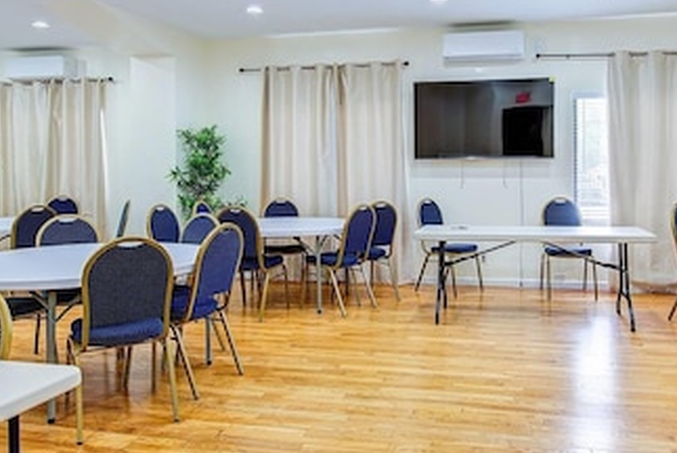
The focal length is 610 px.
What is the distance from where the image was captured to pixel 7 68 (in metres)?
7.36

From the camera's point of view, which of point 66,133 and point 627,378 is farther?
point 66,133

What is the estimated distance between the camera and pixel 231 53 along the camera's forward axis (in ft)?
22.5

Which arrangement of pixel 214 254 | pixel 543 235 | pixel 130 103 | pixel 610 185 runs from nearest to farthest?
pixel 214 254
pixel 543 235
pixel 610 185
pixel 130 103

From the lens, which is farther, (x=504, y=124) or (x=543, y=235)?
(x=504, y=124)

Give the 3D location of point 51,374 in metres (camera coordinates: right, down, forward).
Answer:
(-0.70, 0.36, 1.65)

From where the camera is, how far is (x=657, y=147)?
5.51 metres

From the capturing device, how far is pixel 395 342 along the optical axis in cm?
429

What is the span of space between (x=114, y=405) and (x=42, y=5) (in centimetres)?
369

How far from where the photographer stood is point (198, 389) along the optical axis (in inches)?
140

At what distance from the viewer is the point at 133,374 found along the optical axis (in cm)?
387

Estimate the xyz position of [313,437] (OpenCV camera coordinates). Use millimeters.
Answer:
(-97, 928, 2879)

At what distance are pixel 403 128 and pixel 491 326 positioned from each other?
2489mm

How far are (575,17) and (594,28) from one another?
24 centimetres

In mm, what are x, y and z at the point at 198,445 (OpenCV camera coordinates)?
(-596, 940, 2868)

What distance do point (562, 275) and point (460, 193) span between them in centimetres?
130

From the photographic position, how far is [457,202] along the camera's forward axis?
6270 millimetres

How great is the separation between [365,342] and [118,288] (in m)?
1.85

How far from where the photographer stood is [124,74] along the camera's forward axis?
7.22m

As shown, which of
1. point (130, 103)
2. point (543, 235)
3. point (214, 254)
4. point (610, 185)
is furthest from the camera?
point (130, 103)

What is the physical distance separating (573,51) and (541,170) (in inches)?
48.1

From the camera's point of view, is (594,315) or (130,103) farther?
(130,103)

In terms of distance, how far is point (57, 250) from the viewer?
398 cm
